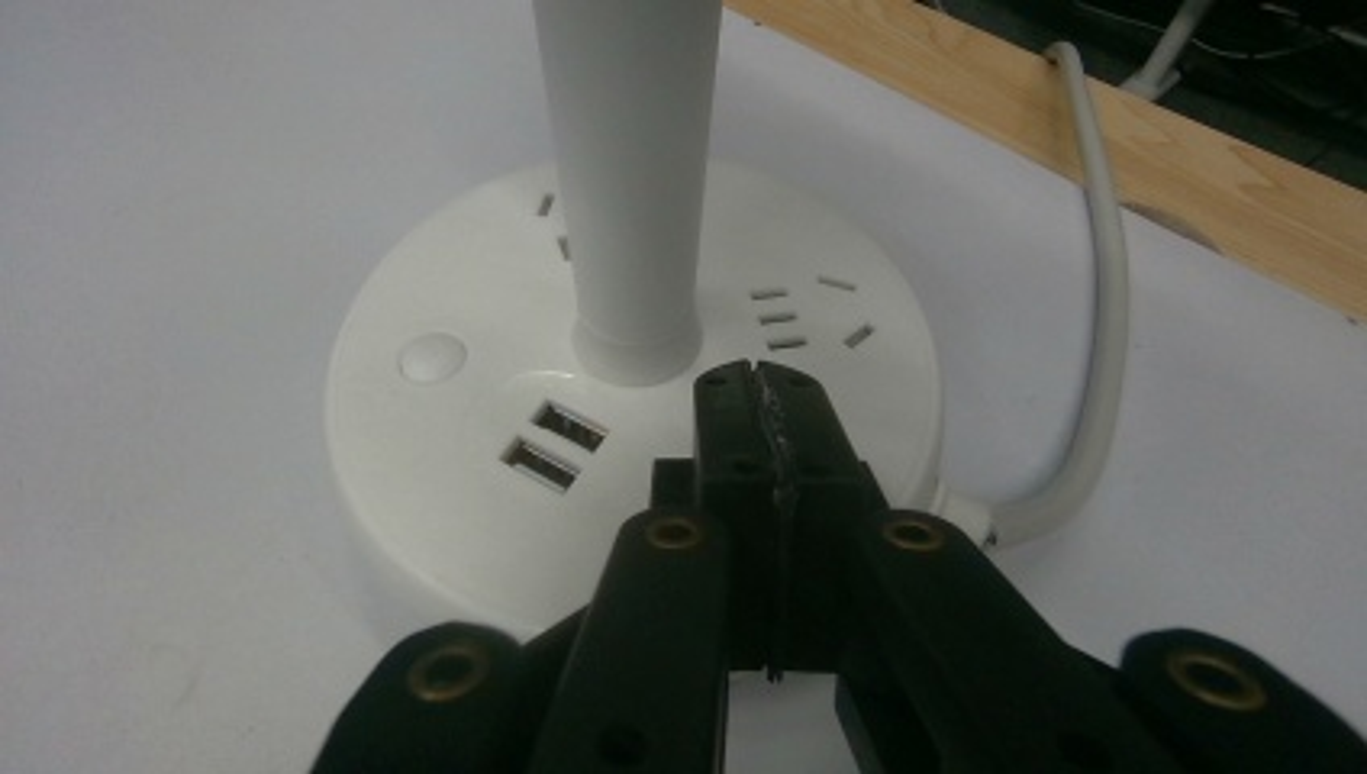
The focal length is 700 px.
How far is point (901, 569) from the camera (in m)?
0.067
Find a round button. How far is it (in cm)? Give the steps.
Pixel: (433, 356)
Edge pixels: (398, 357), (465, 357)
Span in the image = 465 - 398 = 67 px
Real span ≈ 1.3 cm
Depth = focal length · real span / span in the image = 700 · 1.3 / 67 = 13.6 cm
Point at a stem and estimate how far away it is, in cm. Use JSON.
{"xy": [630, 159], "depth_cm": 9.2}
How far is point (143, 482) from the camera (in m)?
0.146
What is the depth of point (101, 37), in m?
0.239
